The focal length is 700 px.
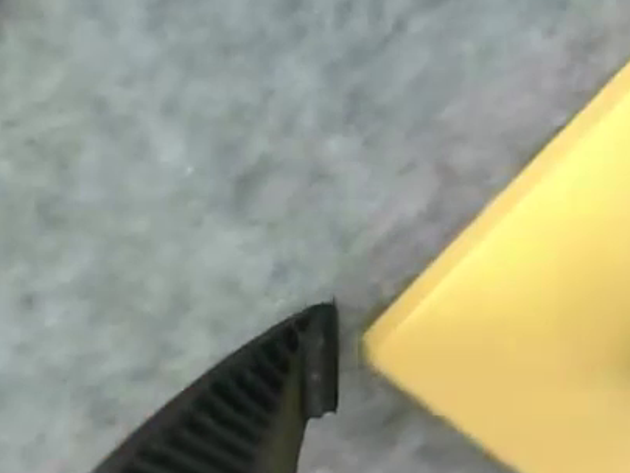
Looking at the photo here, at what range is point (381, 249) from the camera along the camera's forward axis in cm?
11.7

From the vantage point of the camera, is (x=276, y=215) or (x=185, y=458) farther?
(x=276, y=215)

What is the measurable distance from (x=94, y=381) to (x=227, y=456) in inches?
1.51

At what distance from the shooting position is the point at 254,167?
0.110 meters

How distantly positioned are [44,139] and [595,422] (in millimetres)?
100

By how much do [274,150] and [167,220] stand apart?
0.020m

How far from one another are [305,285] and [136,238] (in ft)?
0.091

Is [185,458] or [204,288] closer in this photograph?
[185,458]

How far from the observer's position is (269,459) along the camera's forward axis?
9.4 centimetres

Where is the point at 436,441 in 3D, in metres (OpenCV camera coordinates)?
(0.023, 0.038, 0.132)

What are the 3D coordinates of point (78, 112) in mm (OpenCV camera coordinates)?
(-34, -18, 104)

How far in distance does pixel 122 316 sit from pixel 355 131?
0.048 m

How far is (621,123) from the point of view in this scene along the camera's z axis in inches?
4.12

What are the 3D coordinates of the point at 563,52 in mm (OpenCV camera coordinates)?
(39, -29, 106)

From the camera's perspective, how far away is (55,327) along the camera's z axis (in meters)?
0.117

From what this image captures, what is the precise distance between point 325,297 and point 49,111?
51 mm

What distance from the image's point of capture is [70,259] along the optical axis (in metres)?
0.113

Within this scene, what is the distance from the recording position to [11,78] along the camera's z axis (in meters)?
0.102

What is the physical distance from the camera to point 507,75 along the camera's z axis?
0.351 ft

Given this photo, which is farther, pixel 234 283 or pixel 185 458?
pixel 234 283

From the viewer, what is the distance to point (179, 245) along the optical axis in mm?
114
